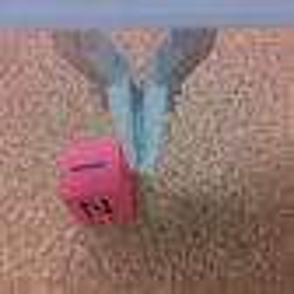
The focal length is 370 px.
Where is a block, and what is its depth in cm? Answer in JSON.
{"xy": [96, 183], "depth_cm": 19.9}
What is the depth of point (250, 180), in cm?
22.2
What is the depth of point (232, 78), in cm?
26.8
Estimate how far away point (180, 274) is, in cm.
20.0
